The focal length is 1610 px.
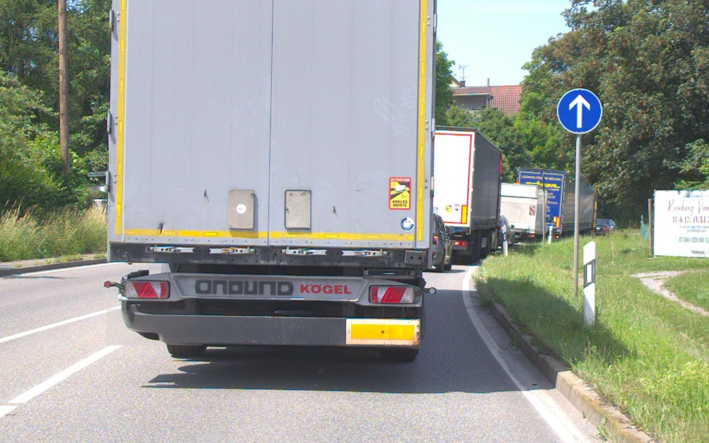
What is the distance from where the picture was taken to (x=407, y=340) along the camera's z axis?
12.5m

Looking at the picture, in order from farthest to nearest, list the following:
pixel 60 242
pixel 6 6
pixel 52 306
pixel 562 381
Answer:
pixel 6 6 > pixel 60 242 > pixel 52 306 > pixel 562 381

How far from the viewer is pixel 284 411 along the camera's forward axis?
1165 cm

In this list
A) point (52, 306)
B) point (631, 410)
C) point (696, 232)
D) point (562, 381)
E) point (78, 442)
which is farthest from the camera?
point (696, 232)

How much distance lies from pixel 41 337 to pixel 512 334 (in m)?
5.52

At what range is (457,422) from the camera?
1193 cm

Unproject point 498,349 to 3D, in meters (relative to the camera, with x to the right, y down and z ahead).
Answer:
(1.51, 1.34, 16.90)

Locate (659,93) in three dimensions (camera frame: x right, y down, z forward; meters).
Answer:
(8.87, -3.70, 46.89)

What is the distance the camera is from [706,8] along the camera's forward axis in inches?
1808

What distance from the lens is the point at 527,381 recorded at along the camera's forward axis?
13968mm

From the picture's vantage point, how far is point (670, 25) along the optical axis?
47016mm

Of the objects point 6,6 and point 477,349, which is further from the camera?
point 6,6

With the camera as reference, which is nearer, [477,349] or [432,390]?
[432,390]

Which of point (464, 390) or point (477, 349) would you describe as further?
point (477, 349)

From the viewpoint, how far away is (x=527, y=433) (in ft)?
35.2

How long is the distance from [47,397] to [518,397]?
368cm

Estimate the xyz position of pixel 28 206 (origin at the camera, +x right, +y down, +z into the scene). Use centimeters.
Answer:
(-811, -37, 4000)

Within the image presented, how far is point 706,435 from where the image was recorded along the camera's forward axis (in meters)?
9.48

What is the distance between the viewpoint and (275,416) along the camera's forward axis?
1125 cm

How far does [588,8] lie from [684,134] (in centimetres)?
1016

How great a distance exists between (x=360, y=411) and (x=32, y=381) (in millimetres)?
2997

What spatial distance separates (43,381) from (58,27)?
38.8 meters

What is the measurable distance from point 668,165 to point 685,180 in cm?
77
